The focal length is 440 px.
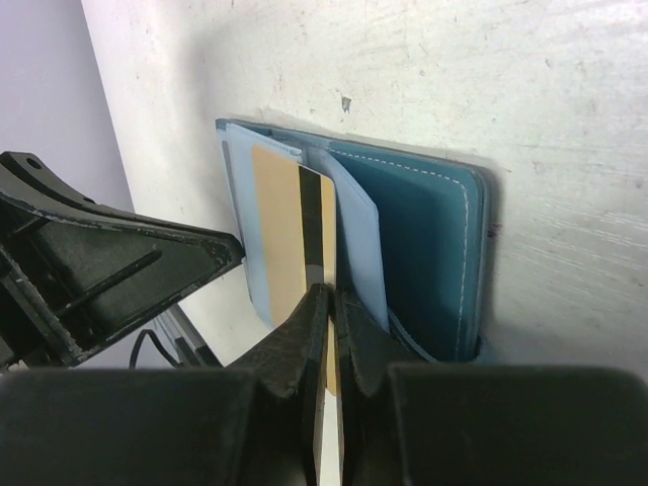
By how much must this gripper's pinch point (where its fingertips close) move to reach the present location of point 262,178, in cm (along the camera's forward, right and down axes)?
(2.5, -2.6, -4.3)

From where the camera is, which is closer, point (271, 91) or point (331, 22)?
point (331, 22)

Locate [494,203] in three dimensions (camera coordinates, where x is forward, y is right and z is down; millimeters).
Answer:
(94, 37, -9)

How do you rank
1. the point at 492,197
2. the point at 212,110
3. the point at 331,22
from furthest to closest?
the point at 212,110 → the point at 331,22 → the point at 492,197

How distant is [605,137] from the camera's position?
0.234 ft

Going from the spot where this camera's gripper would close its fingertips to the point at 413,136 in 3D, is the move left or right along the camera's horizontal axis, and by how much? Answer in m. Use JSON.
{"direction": "right", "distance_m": 0.020}

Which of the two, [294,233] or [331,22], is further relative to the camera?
[294,233]

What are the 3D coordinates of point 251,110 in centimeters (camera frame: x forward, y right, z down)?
(19.1, -3.1, -5.7)

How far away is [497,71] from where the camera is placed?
0.09 metres

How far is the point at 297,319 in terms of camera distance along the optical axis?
0.357 ft

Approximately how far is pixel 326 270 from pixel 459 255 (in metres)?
0.05

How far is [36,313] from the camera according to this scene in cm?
18.9

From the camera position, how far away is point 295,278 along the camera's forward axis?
174 mm

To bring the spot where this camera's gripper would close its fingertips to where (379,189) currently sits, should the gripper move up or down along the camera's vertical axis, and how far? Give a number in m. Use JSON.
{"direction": "up", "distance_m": 0.033}

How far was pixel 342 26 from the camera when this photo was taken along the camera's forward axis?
0.12 meters

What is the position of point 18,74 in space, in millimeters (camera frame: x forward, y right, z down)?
(544, -373, -206)

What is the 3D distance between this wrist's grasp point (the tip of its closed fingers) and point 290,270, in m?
0.03

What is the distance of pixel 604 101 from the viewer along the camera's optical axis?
0.07m

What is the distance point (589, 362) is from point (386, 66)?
8.3cm

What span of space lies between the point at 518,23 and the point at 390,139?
45mm

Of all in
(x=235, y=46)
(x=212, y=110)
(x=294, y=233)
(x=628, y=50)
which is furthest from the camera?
(x=212, y=110)

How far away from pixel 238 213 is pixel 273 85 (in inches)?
2.72

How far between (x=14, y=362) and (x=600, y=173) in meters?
0.21

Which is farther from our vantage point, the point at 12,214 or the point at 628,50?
the point at 12,214

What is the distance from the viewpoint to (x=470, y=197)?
0.312 ft

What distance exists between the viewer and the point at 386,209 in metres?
0.12

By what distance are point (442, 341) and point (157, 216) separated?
406 millimetres
